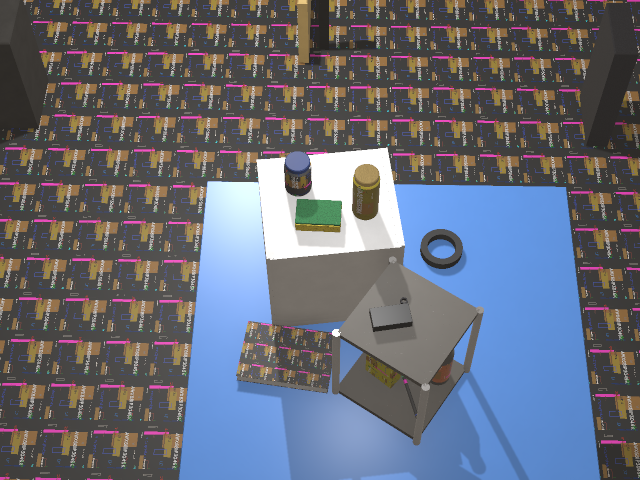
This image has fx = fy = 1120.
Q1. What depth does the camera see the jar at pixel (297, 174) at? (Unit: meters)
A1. ~2.64 m.

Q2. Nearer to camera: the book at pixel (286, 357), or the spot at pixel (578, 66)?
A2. The book at pixel (286, 357).

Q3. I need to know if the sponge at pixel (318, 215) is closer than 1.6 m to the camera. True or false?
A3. False.

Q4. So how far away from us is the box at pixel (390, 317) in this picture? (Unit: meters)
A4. ~2.53 m.

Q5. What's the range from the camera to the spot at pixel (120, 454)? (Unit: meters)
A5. ~3.46 m.

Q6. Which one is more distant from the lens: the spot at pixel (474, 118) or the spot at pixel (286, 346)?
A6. The spot at pixel (474, 118).

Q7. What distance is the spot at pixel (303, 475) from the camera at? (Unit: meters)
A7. ~2.68 m.

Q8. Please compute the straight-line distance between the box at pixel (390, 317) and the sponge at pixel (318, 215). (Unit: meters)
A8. ~0.30 m.

